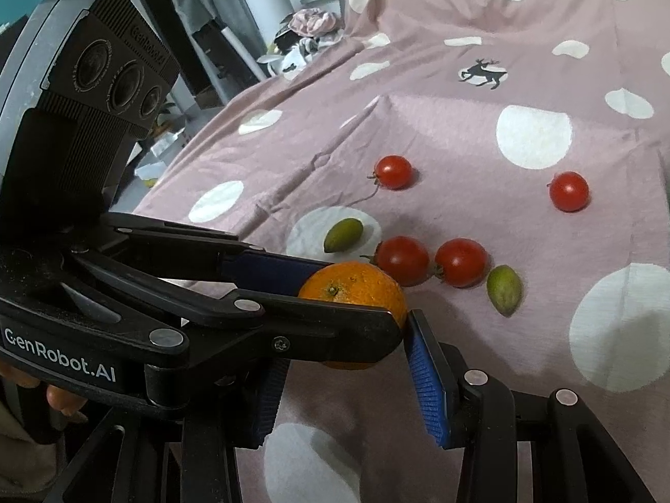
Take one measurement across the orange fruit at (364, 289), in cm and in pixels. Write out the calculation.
Actual size ~ 3.5 cm
Opposite edges: (313, 274), (406, 302)
Apparent size = sqrt((406 - 313)**2 + (302 - 274)**2) = 97 px
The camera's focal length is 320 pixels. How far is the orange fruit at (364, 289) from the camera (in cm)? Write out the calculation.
Distance = focal length * actual size / apparent size = 320 * 3.5 / 97 = 11.5 cm
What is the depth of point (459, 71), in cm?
37.1
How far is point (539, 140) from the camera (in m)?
0.22
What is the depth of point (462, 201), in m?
0.22
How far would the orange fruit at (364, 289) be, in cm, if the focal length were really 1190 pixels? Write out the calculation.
Distance = focal length * actual size / apparent size = 1190 * 3.5 / 97 = 42.9 cm
